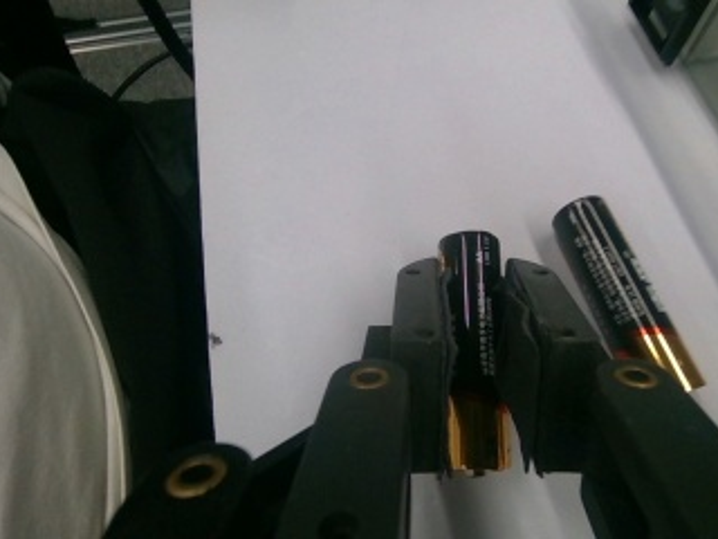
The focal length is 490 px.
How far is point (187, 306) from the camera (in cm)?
19.2
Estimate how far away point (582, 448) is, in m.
0.073
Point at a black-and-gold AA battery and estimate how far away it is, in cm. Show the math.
Pixel: (467, 250)
Opposite edges: (468, 232), (480, 472)
Apparent span = sqrt((480 - 468)^2 + (472 - 232)^2) = 240 px
Real span: about 4.6 cm
Distance = focal length * real span / apparent span = 490 * 4.6 / 240 = 9.4 cm
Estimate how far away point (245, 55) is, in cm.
15.4
